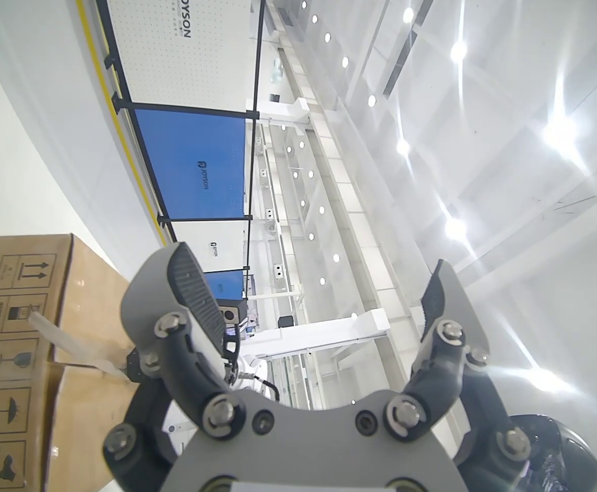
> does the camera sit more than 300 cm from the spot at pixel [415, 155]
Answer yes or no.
Yes
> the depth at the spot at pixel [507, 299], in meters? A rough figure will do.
Approx. 3.49 m
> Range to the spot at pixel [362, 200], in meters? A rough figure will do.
Approx. 6.31 m
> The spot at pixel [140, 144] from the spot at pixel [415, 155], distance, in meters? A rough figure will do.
Approx. 4.76 m
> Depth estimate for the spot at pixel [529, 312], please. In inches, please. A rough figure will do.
Approx. 127 in
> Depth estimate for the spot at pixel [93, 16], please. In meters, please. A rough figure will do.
Approx. 1.55 m
